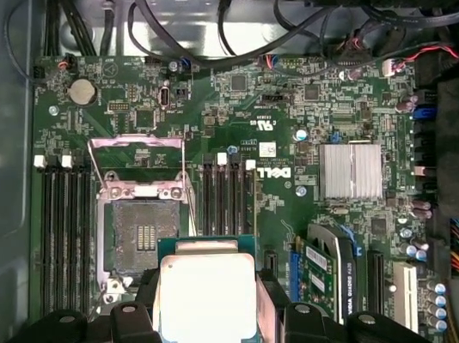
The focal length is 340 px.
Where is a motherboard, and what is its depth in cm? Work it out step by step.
Location: (302, 163)
Edges: (32, 188), (426, 200)
Span in the image = sqrt((426 - 32)**2 + (200 - 188)**2) = 394 px
True span ~ 30.7 cm
Depth = focal length * true span / span in the image = 340 * 30.7 / 394 = 26.5 cm
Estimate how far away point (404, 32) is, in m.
0.27
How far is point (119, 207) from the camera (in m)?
0.26
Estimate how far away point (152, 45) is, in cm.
28.7
